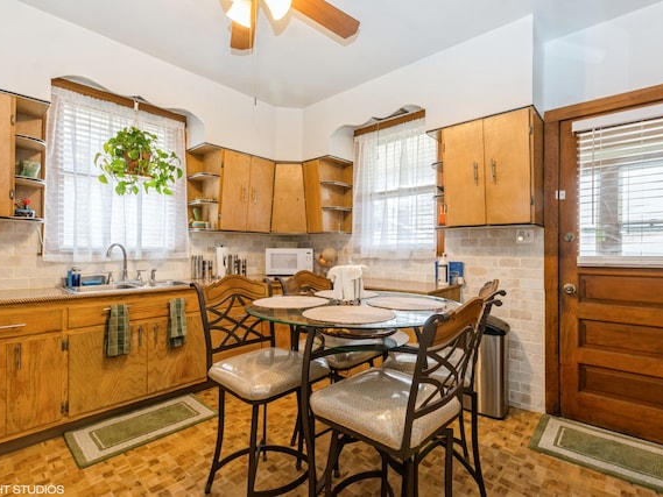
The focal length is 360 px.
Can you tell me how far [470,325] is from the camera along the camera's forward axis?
1.37 meters

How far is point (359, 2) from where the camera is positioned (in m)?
2.37

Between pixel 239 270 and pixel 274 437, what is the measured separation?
1.91 metres

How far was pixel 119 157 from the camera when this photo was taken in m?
2.53

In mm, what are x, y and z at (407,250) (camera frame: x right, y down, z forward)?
(740, 22, 3466)

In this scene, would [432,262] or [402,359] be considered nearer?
[402,359]

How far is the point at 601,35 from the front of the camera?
2.48 m

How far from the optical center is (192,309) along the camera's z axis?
3.02 metres

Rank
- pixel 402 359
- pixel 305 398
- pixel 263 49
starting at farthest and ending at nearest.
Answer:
pixel 263 49, pixel 402 359, pixel 305 398

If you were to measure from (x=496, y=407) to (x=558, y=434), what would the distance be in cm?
39

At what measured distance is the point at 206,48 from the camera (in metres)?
2.98

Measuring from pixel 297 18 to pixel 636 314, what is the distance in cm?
307

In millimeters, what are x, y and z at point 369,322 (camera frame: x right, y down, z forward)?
(155, 295, 1420)

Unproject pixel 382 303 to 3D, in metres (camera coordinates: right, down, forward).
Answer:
(0.28, 0.29, 1.92)

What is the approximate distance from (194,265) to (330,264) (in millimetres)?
1422

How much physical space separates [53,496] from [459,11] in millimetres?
3703

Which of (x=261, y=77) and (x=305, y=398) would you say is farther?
(x=261, y=77)

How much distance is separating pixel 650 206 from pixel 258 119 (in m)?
3.50

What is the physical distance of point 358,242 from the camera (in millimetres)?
3883

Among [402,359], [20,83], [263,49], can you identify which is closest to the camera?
[402,359]

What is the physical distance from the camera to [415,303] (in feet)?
6.32

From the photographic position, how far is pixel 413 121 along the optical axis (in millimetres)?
3468

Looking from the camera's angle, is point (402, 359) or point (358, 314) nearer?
point (358, 314)
